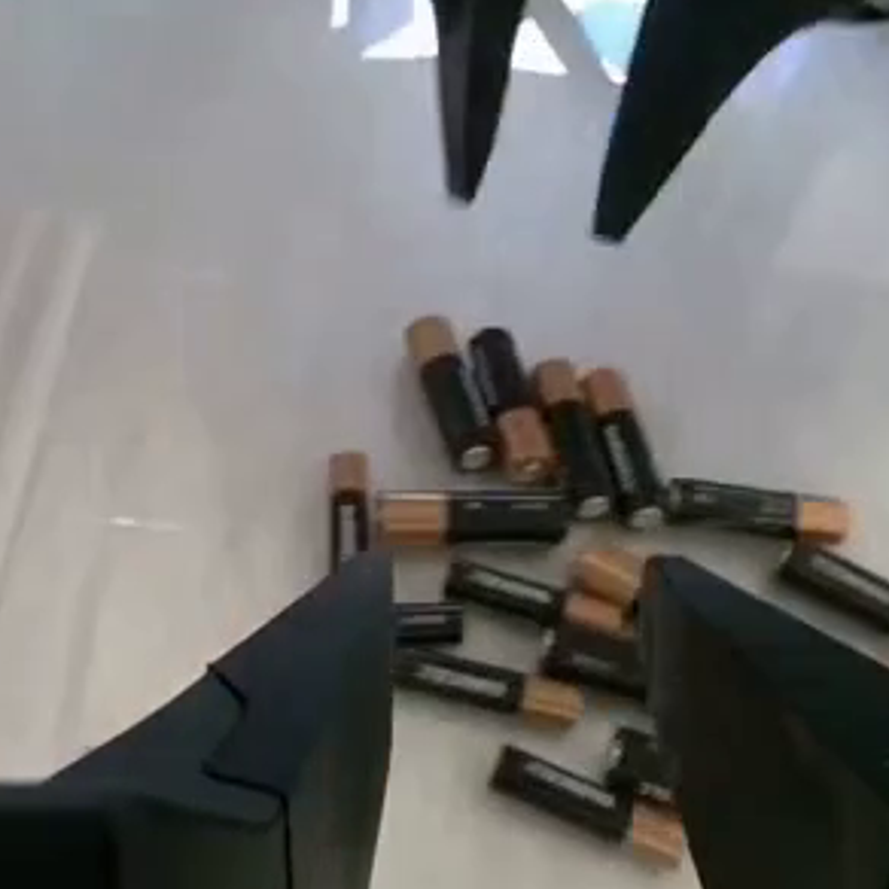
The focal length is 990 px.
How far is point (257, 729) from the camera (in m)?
0.067
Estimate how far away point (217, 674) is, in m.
0.076
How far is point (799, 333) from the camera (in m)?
0.328
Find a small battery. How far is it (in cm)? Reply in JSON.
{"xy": [750, 509], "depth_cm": 26.1}
